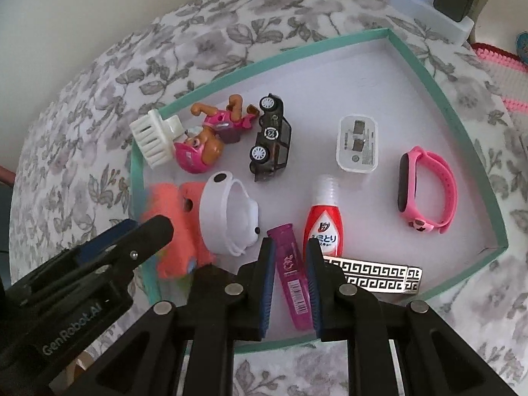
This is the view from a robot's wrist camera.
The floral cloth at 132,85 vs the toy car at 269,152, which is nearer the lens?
the toy car
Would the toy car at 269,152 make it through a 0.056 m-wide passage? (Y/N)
Y
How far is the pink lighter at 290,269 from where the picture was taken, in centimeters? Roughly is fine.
16 cm
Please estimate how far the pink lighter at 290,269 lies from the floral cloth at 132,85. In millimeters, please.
346 mm
